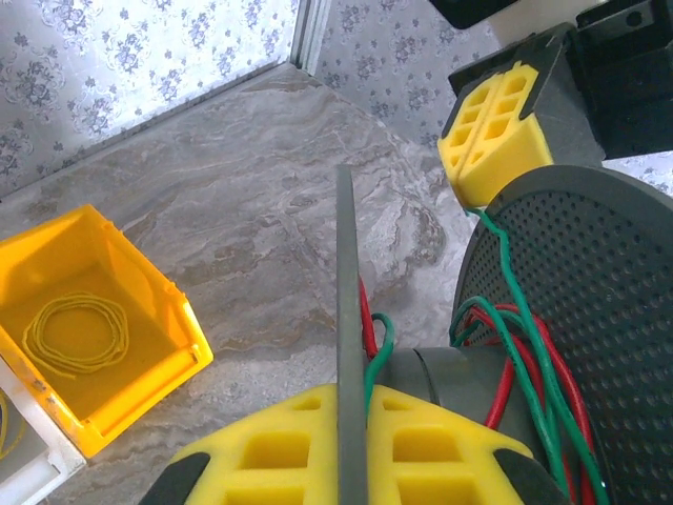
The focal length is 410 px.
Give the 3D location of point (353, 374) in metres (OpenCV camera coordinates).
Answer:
(0.002, 0.019, 0.065)

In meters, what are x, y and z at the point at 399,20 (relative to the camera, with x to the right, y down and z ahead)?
(0.097, -0.393, 0.693)

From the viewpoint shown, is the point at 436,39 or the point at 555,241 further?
the point at 436,39

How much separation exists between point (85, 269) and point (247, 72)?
461 mm

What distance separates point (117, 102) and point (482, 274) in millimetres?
536

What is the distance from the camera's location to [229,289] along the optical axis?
0.46 m

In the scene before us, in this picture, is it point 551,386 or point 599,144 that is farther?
point 599,144

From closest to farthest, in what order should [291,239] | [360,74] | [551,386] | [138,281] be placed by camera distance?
[551,386]
[138,281]
[291,239]
[360,74]

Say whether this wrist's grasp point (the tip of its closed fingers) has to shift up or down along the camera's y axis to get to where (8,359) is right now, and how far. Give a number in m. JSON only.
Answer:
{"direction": "down", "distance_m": 0.040}

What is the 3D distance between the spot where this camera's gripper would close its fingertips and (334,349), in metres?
0.36

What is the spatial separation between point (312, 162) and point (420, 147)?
0.686 ft

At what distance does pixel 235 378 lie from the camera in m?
0.40

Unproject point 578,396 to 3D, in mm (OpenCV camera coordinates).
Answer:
(63, 38, 109)

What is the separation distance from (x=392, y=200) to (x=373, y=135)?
0.497ft

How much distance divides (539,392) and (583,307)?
2.6 cm

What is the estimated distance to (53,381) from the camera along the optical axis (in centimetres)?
35.1

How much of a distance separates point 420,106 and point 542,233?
69.5cm

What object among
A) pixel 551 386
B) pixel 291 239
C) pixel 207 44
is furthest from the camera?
pixel 207 44

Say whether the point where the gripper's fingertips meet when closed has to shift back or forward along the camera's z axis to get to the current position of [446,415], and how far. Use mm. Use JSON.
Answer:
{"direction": "back", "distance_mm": 18}

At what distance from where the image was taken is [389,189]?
62.9cm

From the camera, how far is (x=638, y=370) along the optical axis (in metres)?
0.09

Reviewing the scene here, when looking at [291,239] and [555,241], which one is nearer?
[555,241]

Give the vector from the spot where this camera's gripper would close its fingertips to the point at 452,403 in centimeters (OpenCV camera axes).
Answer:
(3.0, 0.7, 2.2)

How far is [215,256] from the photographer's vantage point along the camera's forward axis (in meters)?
0.48

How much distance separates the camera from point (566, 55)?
6.89 inches

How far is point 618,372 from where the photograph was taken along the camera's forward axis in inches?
3.78

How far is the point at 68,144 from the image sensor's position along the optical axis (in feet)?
1.65
